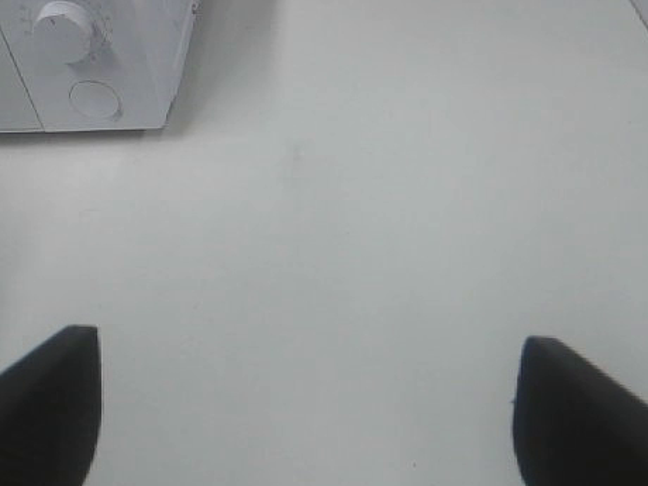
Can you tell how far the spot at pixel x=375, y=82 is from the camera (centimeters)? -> 56.7cm.
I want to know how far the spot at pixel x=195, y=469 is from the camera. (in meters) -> 0.367m.
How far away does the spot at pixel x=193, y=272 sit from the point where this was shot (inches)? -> 17.7in.
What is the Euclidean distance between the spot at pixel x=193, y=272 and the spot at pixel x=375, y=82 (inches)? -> 9.0in.
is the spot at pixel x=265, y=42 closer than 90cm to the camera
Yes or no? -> Yes.
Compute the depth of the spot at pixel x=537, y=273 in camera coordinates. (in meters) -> 0.436m.
